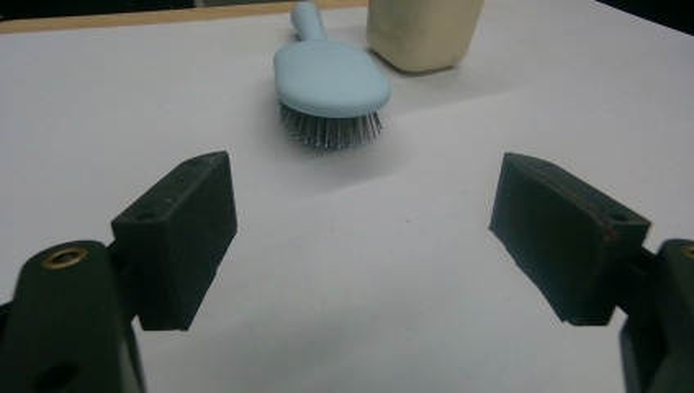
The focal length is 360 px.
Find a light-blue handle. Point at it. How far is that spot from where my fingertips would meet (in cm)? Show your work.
Where the fingertips would meet: pixel (362, 181), depth ≈ 10.8 cm
Light-blue handle: pixel (306, 20), depth ≈ 32.5 cm
Ahead = object depth - fingertip depth = 32.5 - 10.8 = 21.7 cm
Right of the fingertips ≈ -4.2 cm
Down from the fingertips ≈ -15.7 cm
Distance = √(ahead² + right² + down²) = √(21.7² + (-4.2)² + (-15.7)²) = 27.1 cm
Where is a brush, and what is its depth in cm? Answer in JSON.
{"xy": [331, 84], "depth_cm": 21.5}
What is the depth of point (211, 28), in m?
0.362
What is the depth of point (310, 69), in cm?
22.7
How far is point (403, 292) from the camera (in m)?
0.165
